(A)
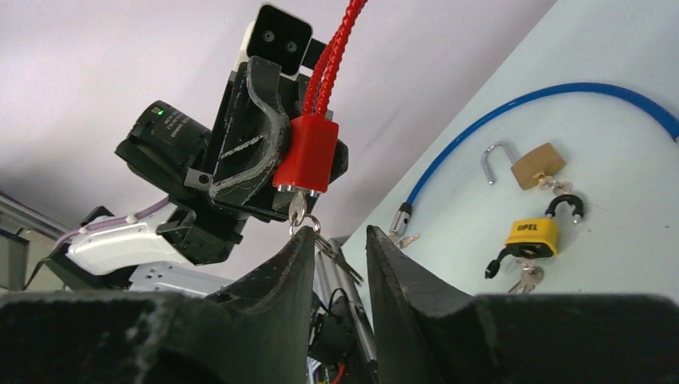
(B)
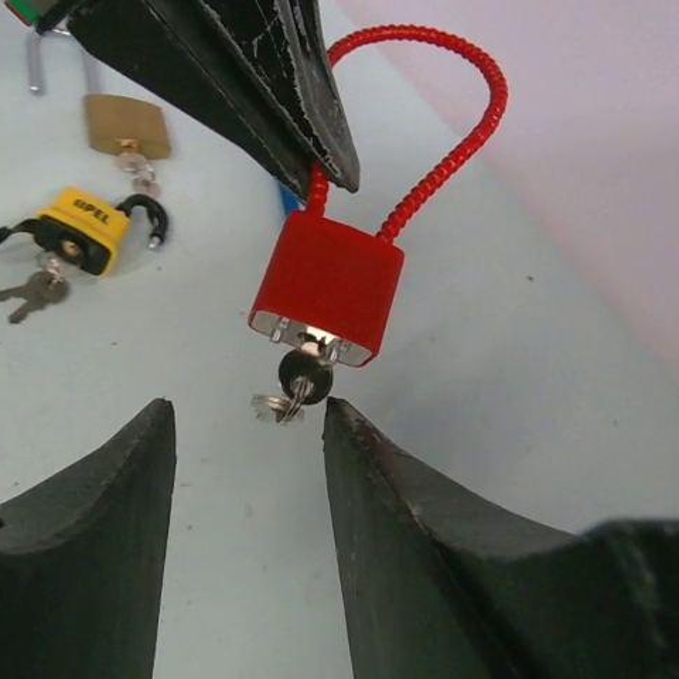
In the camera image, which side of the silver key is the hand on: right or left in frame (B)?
right

